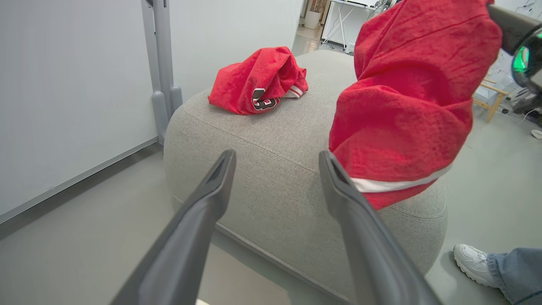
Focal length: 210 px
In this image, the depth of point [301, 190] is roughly 322mm.
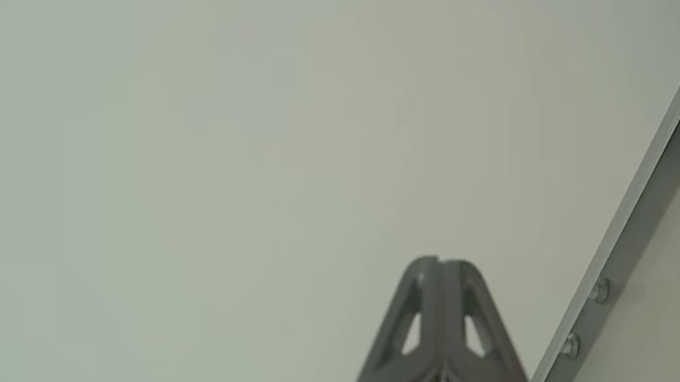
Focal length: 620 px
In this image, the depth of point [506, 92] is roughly 638mm.
